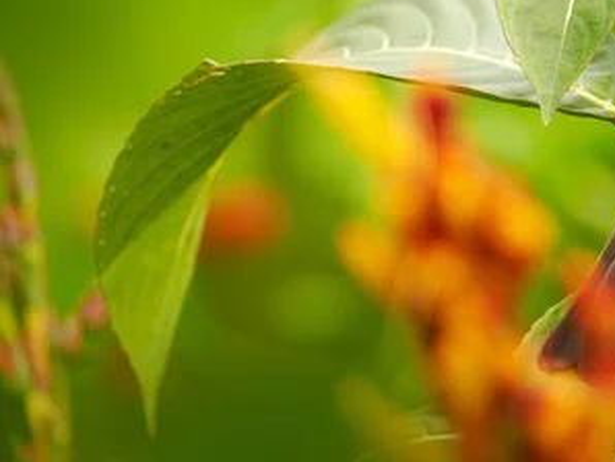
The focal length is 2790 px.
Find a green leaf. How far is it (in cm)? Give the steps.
Position in the image: (244, 91)
Opposite edges: (95, 244), (611, 38)
Size in pixels = √((611 − 95)² + (244 − 38)²) = 556 px
Physical size ≈ 14.5 cm
Depth = focal length × physical size / size in pixels = 2790 × 14.5 / 556 = 72.8 cm
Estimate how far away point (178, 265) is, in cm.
73.3
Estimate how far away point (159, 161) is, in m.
0.725
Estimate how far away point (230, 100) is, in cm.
72.2
